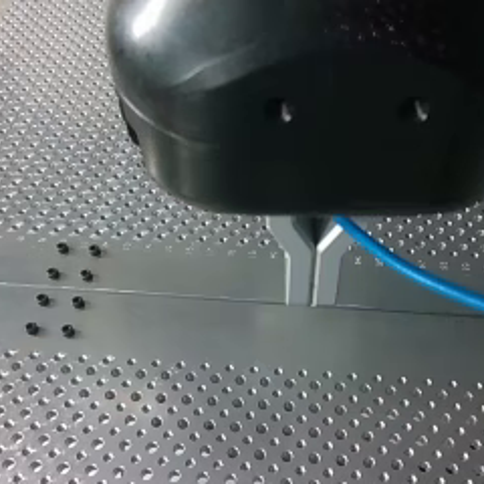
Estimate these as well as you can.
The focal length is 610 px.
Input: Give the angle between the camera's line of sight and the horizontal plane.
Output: 48 deg.
